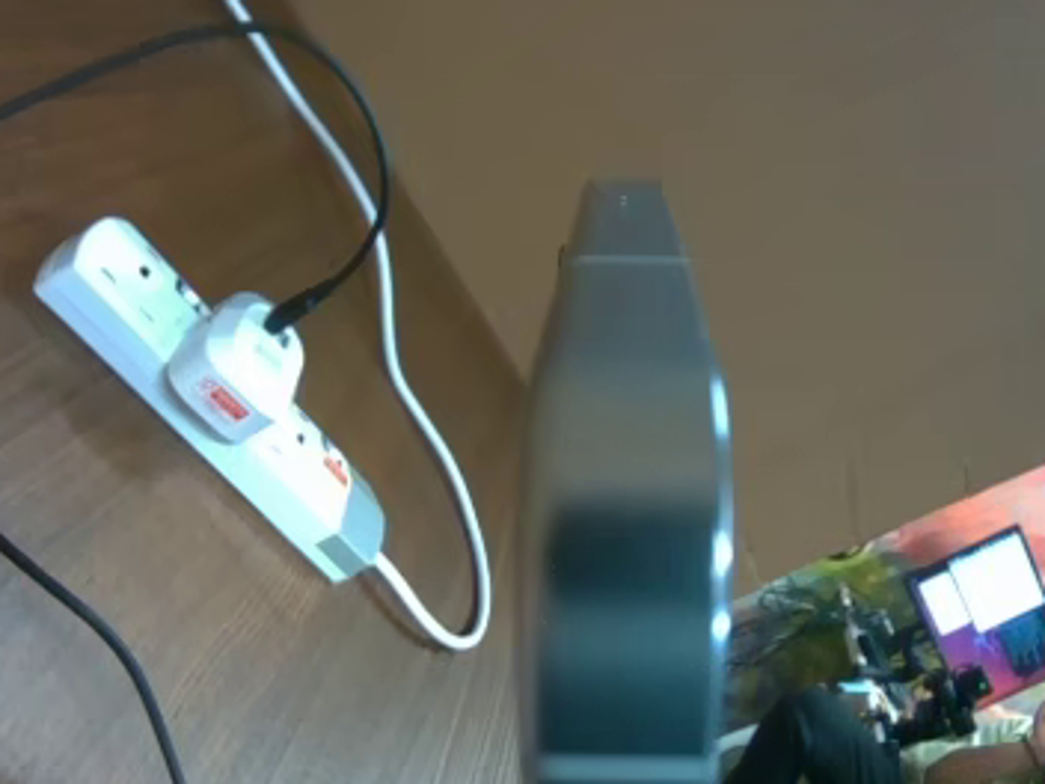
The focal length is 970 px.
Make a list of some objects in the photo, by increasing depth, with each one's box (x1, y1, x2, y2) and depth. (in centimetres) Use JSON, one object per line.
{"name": "white power strip", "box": [36, 217, 386, 582], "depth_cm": 40.5}
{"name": "white plug adapter", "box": [169, 294, 303, 442], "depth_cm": 41.6}

